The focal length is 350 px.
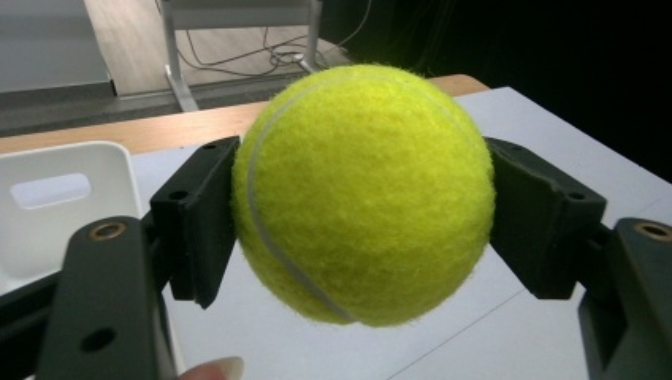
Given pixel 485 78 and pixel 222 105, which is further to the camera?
pixel 222 105

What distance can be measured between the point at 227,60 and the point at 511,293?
2140mm

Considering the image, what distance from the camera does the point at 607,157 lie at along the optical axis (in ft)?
1.73

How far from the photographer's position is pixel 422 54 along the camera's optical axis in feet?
5.41

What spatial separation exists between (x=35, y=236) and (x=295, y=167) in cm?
25.6

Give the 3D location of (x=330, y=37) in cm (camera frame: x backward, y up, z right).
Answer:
(-216.4, 96.7, -3.6)

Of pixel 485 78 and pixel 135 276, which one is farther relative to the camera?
pixel 485 78

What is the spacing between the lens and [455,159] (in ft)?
0.27

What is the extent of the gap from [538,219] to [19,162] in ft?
0.89

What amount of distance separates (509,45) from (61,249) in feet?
4.97

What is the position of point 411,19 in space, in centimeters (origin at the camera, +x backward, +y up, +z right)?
(-169.2, 84.4, 37.1)

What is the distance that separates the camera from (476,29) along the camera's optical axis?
1427 millimetres

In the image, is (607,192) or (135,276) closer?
(135,276)

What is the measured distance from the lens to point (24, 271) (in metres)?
0.24

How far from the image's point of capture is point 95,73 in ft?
4.99

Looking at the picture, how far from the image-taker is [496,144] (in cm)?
10.2

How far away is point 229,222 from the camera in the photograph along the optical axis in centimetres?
9.7

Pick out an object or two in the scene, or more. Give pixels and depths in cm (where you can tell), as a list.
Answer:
- yellow-green tennis ball (360, 193): 7.7 cm
- white bin (56, 197)
